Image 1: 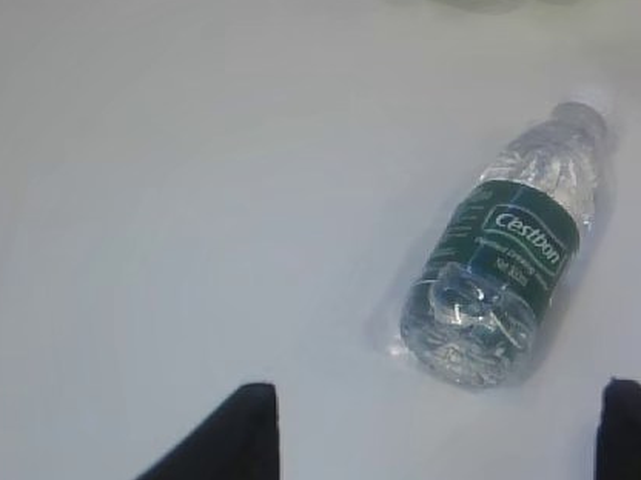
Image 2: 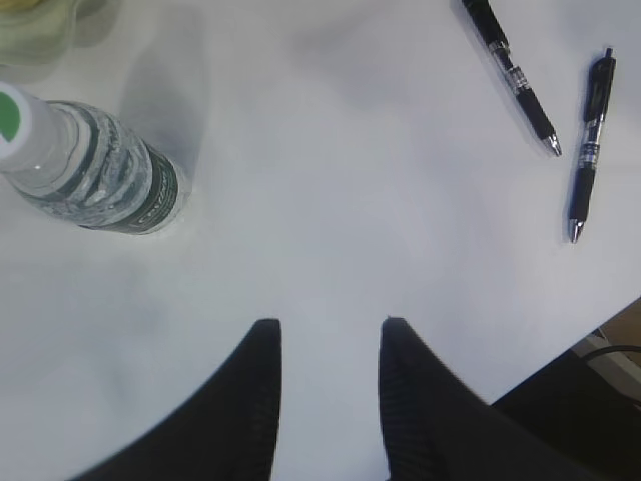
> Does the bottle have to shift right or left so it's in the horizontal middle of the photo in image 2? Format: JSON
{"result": "right"}
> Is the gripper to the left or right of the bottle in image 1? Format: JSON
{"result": "left"}
